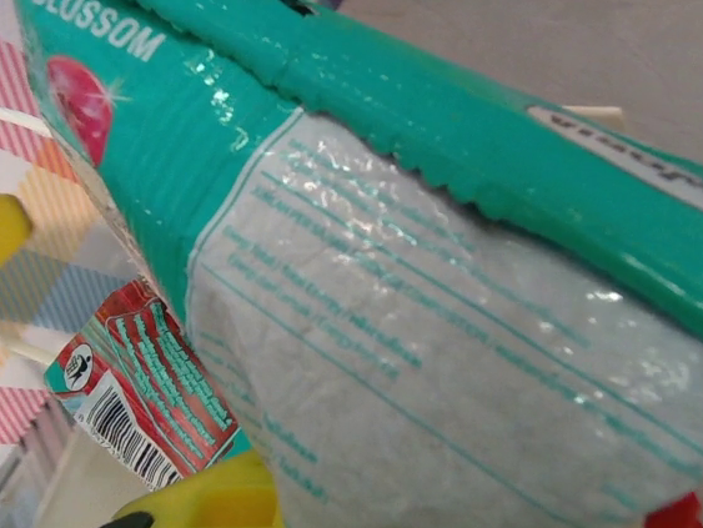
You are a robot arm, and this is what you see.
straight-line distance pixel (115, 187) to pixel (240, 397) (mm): 31
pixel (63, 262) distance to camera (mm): 539
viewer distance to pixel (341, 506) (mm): 52
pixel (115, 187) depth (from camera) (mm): 61
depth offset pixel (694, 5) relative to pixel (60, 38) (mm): 311
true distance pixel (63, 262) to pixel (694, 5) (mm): 632
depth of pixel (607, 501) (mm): 46
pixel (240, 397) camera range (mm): 57
